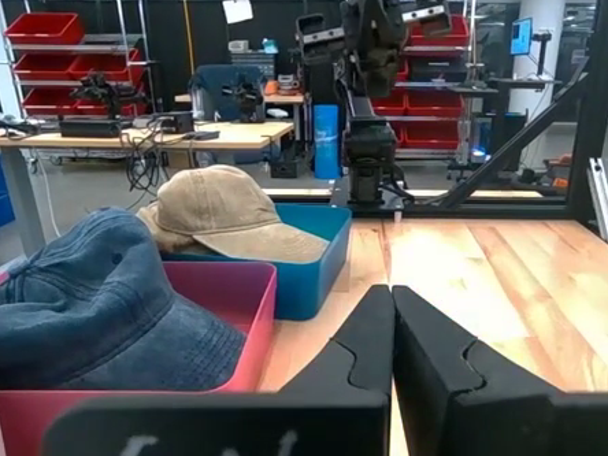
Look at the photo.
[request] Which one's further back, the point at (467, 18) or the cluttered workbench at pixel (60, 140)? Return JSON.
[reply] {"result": "point at (467, 18)"}
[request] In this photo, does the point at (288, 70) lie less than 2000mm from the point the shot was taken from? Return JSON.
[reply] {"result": false}
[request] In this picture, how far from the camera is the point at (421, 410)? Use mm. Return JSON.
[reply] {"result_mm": 74}
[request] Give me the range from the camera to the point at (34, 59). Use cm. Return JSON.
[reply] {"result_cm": 516.2}
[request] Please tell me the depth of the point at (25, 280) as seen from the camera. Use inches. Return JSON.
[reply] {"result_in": 13.9}
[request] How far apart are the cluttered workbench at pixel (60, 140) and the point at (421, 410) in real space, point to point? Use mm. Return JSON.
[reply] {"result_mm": 2448}
